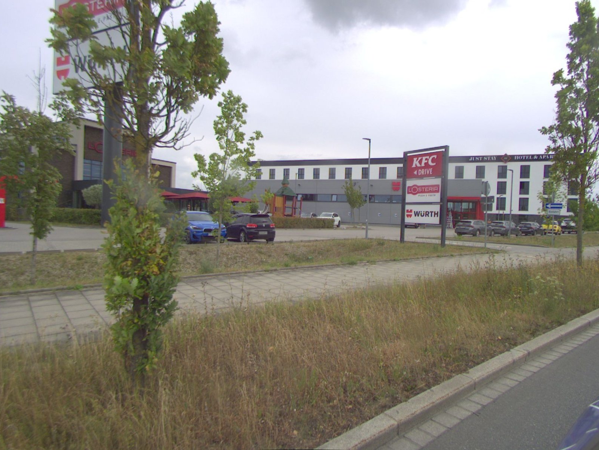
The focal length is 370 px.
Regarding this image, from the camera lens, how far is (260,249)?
1742 centimetres

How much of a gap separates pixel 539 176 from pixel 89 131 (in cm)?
7733

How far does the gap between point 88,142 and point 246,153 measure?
30.5 metres

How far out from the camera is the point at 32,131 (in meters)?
40.4

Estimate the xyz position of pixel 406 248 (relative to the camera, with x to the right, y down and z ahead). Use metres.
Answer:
(4.62, 0.97, 15.98)

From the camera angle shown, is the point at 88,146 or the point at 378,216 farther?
the point at 378,216

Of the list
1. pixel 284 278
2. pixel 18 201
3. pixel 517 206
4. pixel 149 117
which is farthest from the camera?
pixel 517 206

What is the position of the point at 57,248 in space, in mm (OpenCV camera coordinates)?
(-9384, 869, 14495)

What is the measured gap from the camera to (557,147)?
32.3ft

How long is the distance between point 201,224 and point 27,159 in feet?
85.5

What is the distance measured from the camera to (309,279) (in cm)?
805

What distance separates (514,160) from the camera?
7467 cm

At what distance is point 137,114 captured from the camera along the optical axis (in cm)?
276

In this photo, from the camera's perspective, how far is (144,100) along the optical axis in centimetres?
267

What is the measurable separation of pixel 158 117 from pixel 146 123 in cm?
11

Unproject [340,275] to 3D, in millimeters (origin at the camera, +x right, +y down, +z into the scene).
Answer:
(959, 1129, 8616)

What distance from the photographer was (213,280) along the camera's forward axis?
7.50 metres

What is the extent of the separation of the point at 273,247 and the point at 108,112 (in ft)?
49.4

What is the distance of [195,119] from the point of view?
315cm

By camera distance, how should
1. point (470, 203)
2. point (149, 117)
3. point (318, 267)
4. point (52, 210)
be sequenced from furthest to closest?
point (470, 203)
point (52, 210)
point (318, 267)
point (149, 117)

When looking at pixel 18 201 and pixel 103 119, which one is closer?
pixel 103 119

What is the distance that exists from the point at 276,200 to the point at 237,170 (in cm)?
2448
